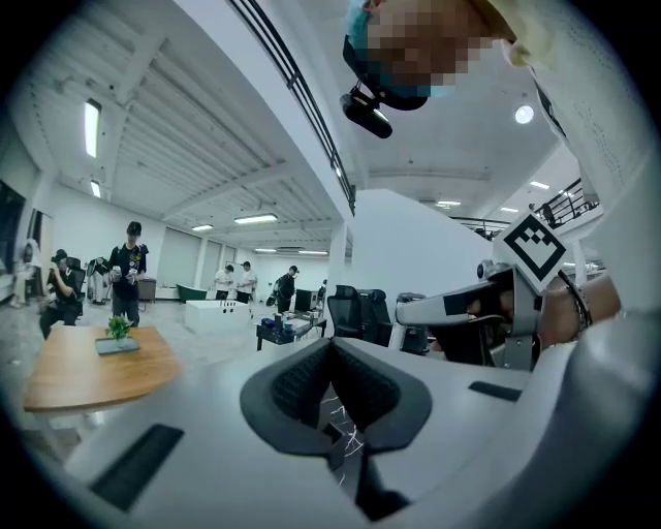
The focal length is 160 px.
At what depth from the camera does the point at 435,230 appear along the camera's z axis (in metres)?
3.23

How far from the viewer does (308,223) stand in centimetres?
390.8

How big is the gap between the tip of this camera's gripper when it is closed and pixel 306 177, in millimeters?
2066

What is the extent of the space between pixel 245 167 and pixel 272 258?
387.0 centimetres

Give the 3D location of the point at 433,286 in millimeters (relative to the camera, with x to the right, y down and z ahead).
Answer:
(2300, 523, 3119)

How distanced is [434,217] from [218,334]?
5745 mm

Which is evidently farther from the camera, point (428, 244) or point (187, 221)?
point (187, 221)

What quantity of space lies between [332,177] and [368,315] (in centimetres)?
214.0

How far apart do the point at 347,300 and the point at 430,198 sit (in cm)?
493.7

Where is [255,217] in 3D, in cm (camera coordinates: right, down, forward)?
(-159.3, -97.7, 305.2)

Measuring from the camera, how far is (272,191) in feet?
8.54

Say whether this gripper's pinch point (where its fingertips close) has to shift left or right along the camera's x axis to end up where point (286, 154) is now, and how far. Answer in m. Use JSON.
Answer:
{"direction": "left", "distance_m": 0.476}

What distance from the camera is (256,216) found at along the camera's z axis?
119.64 inches

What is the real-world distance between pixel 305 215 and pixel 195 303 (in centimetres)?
337.4

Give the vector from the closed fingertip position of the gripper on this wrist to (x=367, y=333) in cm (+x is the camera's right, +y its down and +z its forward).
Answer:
(49.3, 91.0, 190.6)

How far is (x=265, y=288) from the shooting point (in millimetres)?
5425

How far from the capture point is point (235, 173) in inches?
80.49

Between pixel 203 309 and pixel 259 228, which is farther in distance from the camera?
pixel 259 228

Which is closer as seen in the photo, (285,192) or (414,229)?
(285,192)

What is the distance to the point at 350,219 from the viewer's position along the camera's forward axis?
11.659 ft

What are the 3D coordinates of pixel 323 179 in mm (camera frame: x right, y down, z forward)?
(-94, -1138, 1953)

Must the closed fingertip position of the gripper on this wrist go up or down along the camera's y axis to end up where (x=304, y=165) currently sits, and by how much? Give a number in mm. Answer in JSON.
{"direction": "up", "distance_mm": 1162}

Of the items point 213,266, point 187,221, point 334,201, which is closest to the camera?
point 334,201

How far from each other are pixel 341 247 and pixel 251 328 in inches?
126.09

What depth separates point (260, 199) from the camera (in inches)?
114.56

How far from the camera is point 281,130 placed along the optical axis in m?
1.11

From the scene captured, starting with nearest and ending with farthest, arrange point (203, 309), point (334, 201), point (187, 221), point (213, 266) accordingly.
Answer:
point (334, 201) < point (203, 309) < point (187, 221) < point (213, 266)
